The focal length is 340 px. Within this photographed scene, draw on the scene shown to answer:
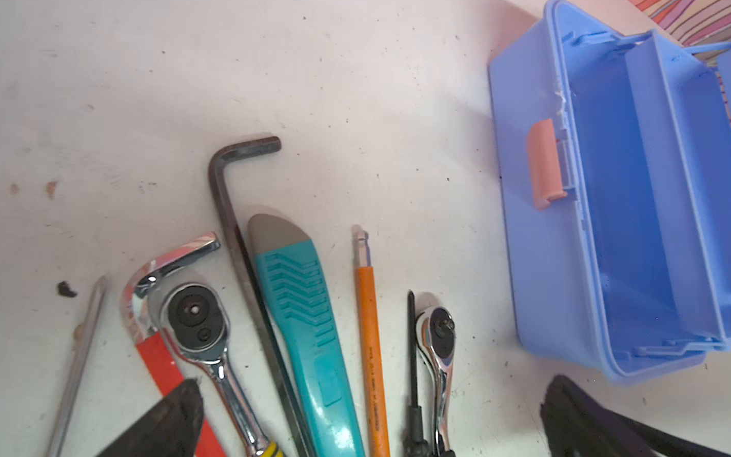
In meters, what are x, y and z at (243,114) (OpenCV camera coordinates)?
(-0.073, -0.065, 0.204)

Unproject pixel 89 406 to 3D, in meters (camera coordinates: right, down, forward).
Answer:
(-0.120, 0.072, 0.156)

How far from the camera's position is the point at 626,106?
309 mm

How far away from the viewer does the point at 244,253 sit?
0.614 ft

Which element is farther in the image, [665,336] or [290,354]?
[665,336]

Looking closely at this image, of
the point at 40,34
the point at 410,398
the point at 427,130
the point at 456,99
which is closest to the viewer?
the point at 40,34

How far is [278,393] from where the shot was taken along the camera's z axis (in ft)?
0.636

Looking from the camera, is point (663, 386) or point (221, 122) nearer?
point (221, 122)

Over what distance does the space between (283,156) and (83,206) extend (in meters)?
0.101

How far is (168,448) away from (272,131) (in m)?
0.164

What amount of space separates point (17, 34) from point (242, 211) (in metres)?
0.129

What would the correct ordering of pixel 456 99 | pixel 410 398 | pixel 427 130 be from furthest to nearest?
pixel 456 99 > pixel 427 130 > pixel 410 398

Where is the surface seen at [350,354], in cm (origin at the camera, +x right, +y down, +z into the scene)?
(-0.9, 7.1, 21.5)

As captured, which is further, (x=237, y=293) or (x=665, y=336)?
(x=665, y=336)

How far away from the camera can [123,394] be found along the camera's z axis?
162 millimetres

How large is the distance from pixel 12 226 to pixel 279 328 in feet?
0.409

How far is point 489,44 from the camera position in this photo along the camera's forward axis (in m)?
0.324

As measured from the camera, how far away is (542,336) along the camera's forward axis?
25.7 centimetres

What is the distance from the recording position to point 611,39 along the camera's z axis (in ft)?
0.945

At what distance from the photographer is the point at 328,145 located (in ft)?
0.747

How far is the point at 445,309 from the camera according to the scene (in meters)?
0.235

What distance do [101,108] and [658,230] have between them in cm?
41.5

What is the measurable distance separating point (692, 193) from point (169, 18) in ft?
1.204
